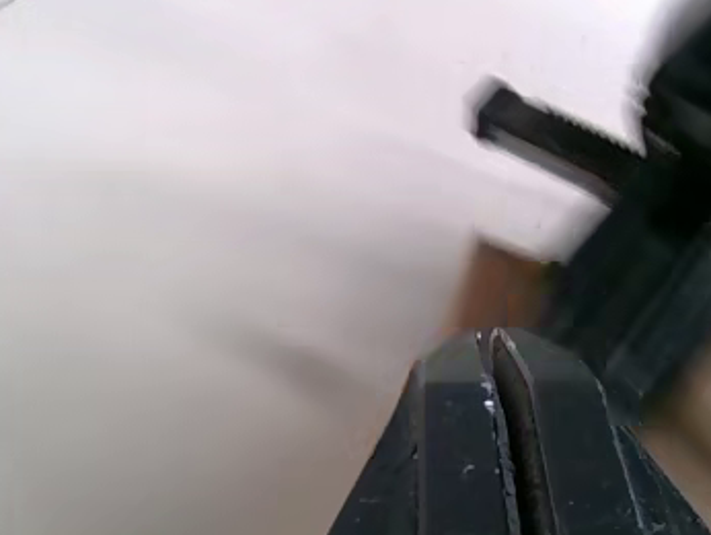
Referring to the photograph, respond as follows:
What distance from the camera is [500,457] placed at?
66 mm

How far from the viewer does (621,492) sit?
0.06 metres

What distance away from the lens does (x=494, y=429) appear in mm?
69

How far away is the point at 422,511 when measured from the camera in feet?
0.20

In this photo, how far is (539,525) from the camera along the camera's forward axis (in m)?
0.06

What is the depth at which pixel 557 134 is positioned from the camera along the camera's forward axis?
17.0 centimetres

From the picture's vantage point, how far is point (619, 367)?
0.414 feet
